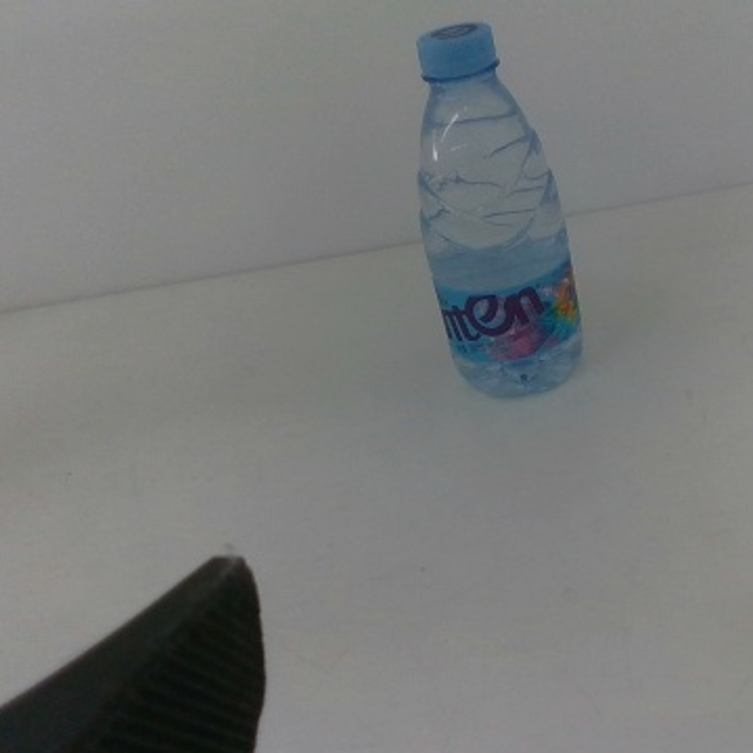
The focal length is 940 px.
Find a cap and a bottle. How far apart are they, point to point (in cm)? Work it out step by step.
Cap: at (459, 53), depth ≈ 38.0 cm
Bottle: at (490, 212), depth ≈ 40.8 cm
Offset in the image plane ≈ 6.0 cm
Depth offset = 40.8 − 38.0 = 2.8 cm
Straight-line distance = √(offset in the image plane² + depth offset²) = √(6.0² + 2.8²) = 6.6 cm
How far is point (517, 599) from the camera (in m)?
0.348
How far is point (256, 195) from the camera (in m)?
0.641
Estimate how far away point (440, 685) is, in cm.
32.1
